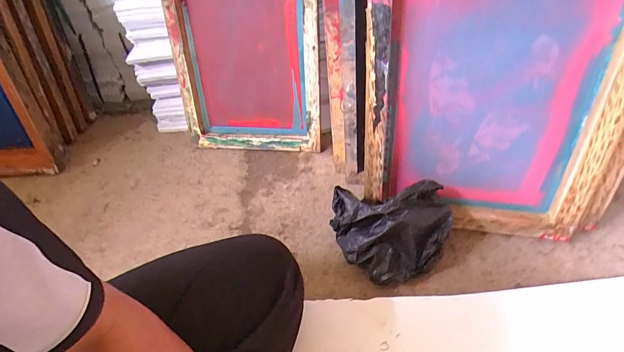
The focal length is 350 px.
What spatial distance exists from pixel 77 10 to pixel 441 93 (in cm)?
94.7

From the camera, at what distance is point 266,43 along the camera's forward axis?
0.779 meters

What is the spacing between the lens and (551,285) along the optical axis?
56.7 cm

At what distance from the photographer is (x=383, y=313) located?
1.865ft

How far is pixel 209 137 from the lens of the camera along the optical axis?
0.905 meters

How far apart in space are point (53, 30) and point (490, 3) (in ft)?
3.271

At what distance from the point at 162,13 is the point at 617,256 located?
3.227 ft

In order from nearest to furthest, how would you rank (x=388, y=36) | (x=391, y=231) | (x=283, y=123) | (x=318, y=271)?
(x=388, y=36)
(x=391, y=231)
(x=318, y=271)
(x=283, y=123)

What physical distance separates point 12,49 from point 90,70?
22.3 cm

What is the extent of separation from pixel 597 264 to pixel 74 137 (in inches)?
47.94

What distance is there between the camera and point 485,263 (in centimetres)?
63.8

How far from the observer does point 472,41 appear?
53.7cm

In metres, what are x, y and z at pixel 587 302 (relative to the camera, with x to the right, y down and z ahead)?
(0.428, 0.197, 0.545)

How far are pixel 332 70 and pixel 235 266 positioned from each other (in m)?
0.405

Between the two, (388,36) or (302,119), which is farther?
(302,119)

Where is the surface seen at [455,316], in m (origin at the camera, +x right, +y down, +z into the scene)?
(0.229, 0.224, 0.557)

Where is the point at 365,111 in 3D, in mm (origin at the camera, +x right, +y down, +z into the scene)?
(90, -107, 583)

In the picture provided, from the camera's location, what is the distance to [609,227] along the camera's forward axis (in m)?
0.645

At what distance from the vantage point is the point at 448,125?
24.68 inches

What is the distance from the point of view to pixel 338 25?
23.67 inches

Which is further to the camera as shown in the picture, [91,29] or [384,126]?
[91,29]

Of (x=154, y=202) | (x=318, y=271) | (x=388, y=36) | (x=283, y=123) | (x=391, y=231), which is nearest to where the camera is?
(x=388, y=36)

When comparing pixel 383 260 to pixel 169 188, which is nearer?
pixel 383 260
